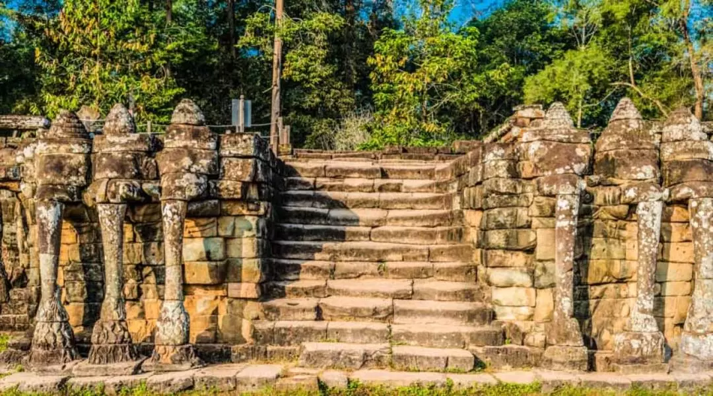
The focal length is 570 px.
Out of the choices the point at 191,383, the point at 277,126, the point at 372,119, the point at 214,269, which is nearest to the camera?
the point at 191,383

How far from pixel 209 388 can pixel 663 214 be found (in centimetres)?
498

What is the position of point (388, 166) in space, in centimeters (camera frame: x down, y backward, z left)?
(-52, -939, -53)

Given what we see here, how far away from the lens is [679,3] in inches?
714

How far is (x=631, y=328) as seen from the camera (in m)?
5.52

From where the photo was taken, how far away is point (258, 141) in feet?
20.5

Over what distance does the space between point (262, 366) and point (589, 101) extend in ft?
70.6

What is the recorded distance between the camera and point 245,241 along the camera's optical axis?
241 inches

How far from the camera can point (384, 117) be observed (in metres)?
19.4

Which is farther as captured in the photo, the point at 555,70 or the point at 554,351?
the point at 555,70

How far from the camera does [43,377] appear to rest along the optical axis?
5.16 meters

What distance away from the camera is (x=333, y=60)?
25469 millimetres

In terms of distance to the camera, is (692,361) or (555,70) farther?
(555,70)

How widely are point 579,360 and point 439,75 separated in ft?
48.6

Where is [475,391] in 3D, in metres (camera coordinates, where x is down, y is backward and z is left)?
(1.72, -5.02, -1.05)

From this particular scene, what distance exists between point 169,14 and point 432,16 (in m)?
10.2

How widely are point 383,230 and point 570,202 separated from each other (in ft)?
8.84

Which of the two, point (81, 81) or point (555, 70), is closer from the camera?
point (81, 81)

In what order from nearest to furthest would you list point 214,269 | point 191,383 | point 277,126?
point 191,383, point 214,269, point 277,126

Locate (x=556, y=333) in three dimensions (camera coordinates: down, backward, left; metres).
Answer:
(1.29, -5.41, -1.91)

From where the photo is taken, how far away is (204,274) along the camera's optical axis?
6.03 m

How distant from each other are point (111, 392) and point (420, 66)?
16.9 metres

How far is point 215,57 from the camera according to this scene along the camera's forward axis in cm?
2484
